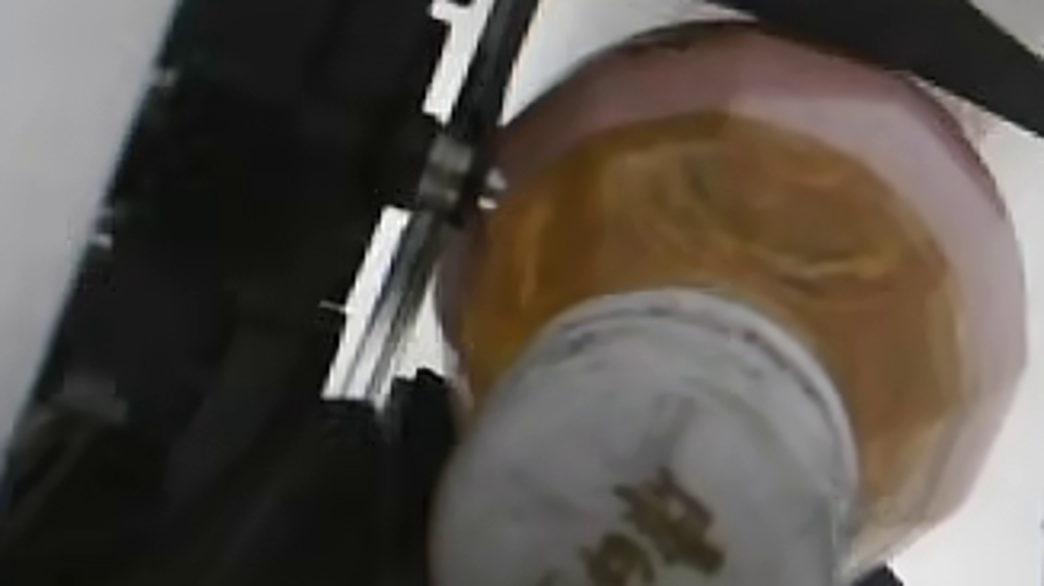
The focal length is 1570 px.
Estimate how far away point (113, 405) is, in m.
0.161
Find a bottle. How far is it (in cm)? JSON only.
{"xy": [734, 302], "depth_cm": 13.0}
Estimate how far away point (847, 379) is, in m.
0.149
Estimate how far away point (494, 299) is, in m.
0.158
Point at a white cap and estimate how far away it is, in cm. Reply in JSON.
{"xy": [648, 494], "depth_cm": 11.6}
